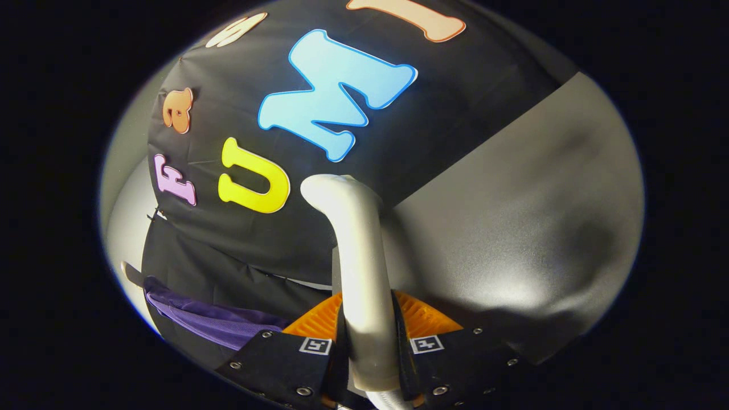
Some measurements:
Q1. Figure out whether the grey panel near x=513, y=227 or the spot at x=425, y=201 is nearer the camera. Reply in plain English.
A1. The spot at x=425, y=201 and the grey panel near x=513, y=227 differ in depth, and the closer of them is the grey panel near x=513, y=227.

Q2. How distant is the grey panel near x=513, y=227 from the spot at x=226, y=278, in millimeters? Reply in plain English.
A2. Going straight from the spot at x=226, y=278 to the grey panel near x=513, y=227 covers 1259 millimeters.

Q3. Give me the depth of the spot at x=378, y=164. Report lengths in millimeters. Reply in plain English.
A3. The camera depth at the spot at x=378, y=164 is 497 millimeters.

Q4. Kindly provide the distance between the spot at x=425, y=201 and the spot at x=378, y=164. Report lengths in millimeters. Reply in plain English.
A4. Taking depth into account, the spot at x=425, y=201 and the spot at x=378, y=164 are 329 millimeters apart.

Q5. At what distance from the camera does the spot at x=258, y=252 appear, in millimeters? Reply in plain English.
A5. From the lens, the spot at x=258, y=252 is about 778 millimeters away.

Q6. Say which is nearer to the lens: the spot at x=226, y=278 or the spot at x=234, y=112. Reply in plain English.
A6. Comparing the spot at x=226, y=278 and the spot at x=234, y=112, the smaller distance from the camera belongs to the spot at x=234, y=112.

Q7. what depth is the spot at x=441, y=261 at
Report lengths in millimeters. Reply in plain English.
A7. From the lens, the spot at x=441, y=261 is about 152 millimeters away.

